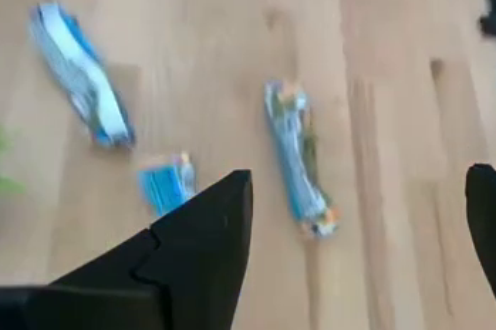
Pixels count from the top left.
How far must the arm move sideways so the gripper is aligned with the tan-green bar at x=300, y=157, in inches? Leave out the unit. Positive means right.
-0.8
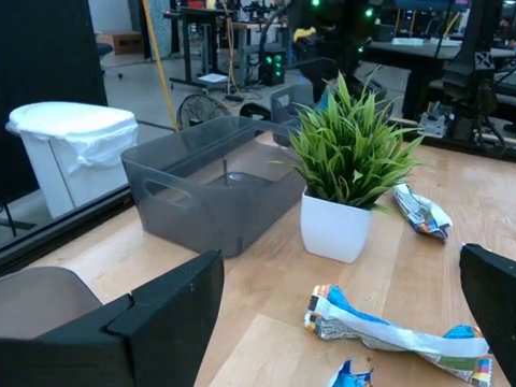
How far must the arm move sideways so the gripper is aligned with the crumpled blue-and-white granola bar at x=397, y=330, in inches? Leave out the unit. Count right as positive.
2.0
